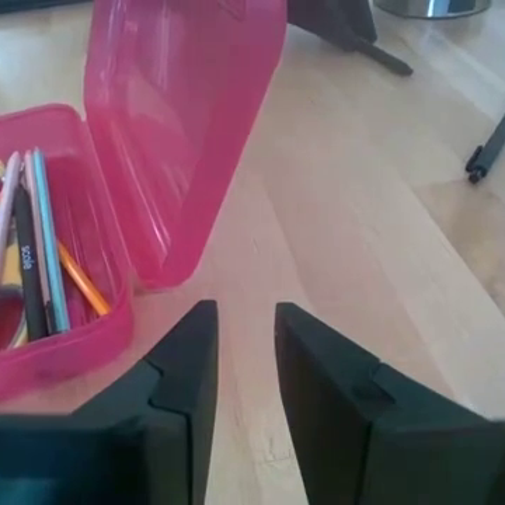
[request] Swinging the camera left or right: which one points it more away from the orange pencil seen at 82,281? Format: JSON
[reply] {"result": "right"}
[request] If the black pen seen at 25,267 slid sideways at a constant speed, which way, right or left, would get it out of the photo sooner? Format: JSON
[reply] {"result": "left"}
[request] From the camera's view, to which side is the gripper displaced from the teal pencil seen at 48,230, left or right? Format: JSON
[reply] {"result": "right"}
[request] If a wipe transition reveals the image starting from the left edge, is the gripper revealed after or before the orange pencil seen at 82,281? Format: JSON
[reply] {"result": "after"}
